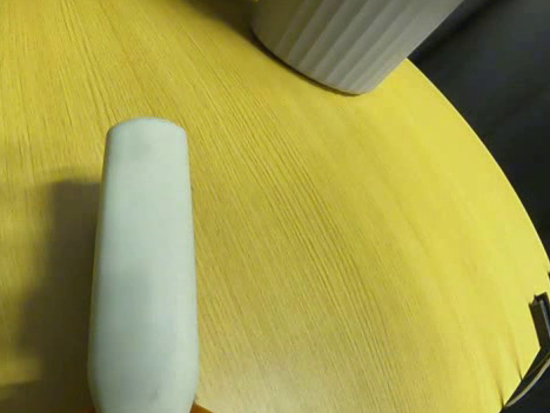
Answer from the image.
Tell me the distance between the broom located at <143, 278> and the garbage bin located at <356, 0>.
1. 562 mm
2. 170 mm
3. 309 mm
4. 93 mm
3
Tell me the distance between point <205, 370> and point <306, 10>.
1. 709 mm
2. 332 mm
2
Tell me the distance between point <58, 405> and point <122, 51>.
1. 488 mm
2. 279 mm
2
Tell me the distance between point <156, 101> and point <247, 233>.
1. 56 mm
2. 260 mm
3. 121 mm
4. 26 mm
3
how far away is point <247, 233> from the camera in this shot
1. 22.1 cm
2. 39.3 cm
1
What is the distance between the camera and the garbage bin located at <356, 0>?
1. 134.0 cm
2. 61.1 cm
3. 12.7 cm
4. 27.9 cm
4
